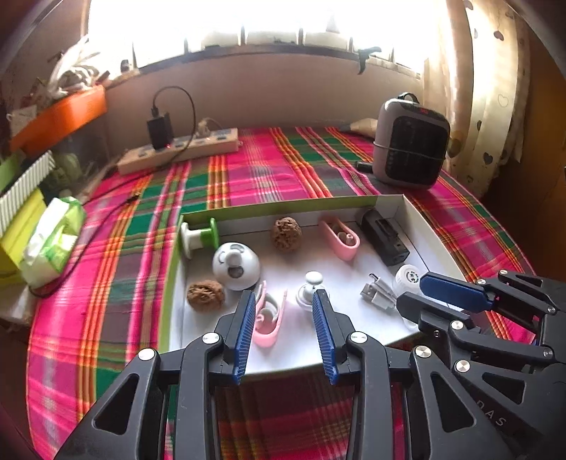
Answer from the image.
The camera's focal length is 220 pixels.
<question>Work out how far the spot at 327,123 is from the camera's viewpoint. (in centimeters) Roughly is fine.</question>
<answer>51 centimeters.</answer>
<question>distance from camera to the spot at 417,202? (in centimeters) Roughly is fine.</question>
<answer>27 centimeters.</answer>
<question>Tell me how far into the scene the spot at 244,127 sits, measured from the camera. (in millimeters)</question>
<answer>483 millimeters.</answer>
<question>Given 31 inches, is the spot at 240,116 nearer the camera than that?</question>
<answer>Yes.</answer>
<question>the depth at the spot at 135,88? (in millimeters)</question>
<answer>337 millimeters.</answer>
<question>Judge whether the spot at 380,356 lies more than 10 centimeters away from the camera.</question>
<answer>No.</answer>
